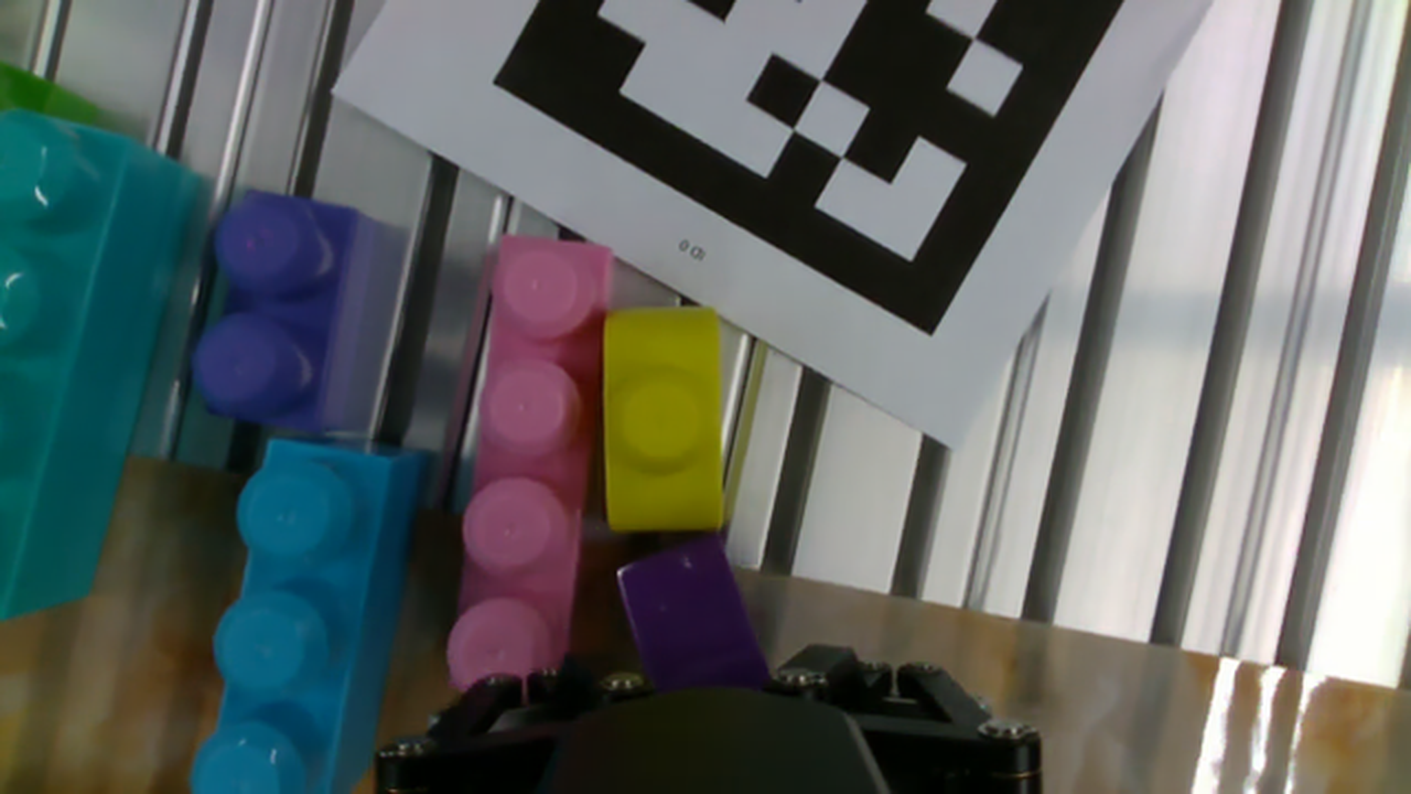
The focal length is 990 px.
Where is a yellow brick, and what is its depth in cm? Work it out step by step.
Pixel: (660, 415)
Opposite edges: (662, 307), (662, 530)
Apparent size = 530 − 307 = 223 px
Real size ≈ 6.0 cm
Depth = focal length × real size / apparent size = 990 × 6.0 / 223 = 26.6 cm
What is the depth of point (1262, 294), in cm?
30.5
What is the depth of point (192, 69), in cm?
29.2
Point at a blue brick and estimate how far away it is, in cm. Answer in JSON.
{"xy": [303, 612], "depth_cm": 23.8}
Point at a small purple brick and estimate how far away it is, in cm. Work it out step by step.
Pixel: (688, 614)
Opposite edges: (637, 646), (744, 606)
Apparent size = √((744 − 637)² + (646 − 606)²) = 114 px
Real size ≈ 3.1 cm
Depth = focal length × real size / apparent size = 990 × 3.1 / 114 = 26.9 cm
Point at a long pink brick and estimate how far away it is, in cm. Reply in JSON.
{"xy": [525, 459], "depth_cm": 26.5}
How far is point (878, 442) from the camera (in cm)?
30.0
